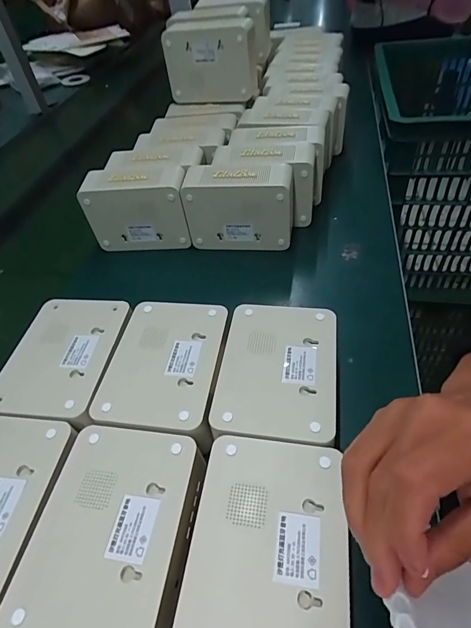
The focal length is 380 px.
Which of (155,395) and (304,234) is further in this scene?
(304,234)

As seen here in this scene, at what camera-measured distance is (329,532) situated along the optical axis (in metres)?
0.253

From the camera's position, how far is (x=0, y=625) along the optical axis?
0.236 metres

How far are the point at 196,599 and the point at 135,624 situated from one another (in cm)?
3.8

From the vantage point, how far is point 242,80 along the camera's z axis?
593 mm

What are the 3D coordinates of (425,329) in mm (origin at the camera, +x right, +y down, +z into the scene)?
(470, 40, 937)

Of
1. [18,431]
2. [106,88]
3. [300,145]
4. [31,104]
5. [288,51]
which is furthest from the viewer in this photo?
[106,88]

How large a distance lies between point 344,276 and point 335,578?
33.7 cm

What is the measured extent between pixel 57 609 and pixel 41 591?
0.67 inches

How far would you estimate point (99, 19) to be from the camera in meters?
1.242

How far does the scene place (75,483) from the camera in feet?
0.957

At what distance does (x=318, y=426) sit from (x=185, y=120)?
51.9 cm

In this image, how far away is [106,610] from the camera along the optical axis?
237 mm

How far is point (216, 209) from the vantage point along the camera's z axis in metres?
0.489

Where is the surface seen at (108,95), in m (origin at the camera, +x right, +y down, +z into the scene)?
(-0.382, -0.658, 1.140)

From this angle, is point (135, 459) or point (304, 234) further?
point (304, 234)

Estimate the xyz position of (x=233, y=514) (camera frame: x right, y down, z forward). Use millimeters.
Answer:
(-1, 140, 266)

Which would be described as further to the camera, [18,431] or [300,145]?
[300,145]

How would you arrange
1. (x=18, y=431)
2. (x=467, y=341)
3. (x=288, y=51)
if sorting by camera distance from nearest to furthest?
(x=467, y=341) < (x=18, y=431) < (x=288, y=51)

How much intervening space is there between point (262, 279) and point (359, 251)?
133 mm

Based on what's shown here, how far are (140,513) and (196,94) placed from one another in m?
0.614

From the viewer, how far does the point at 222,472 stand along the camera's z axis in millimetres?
286

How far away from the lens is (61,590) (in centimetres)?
24.6
